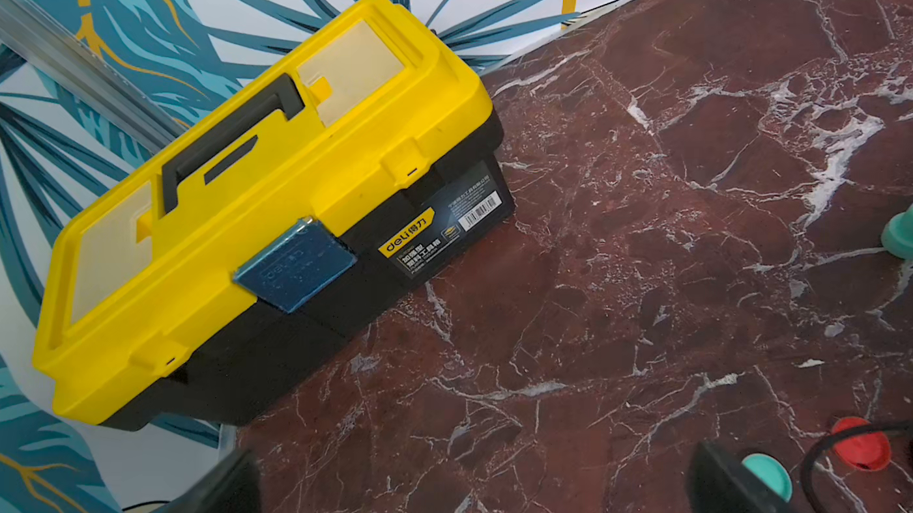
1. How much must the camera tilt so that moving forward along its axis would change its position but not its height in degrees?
54°
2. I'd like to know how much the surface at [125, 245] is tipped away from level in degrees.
3°
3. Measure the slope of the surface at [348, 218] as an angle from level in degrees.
88°
